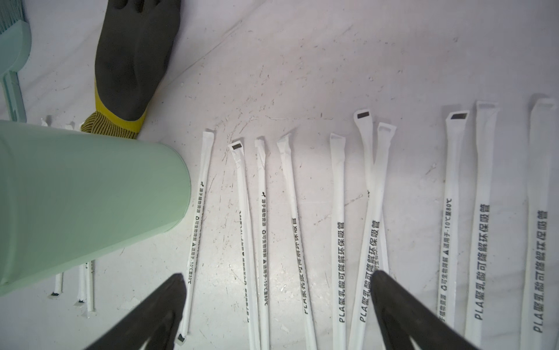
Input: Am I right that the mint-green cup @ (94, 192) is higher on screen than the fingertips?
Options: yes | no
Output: yes
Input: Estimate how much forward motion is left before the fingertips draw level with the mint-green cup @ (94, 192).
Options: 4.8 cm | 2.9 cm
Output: 4.8 cm
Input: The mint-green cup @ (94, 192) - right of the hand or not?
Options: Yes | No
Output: No
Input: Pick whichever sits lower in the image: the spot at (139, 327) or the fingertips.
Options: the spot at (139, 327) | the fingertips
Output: the spot at (139, 327)
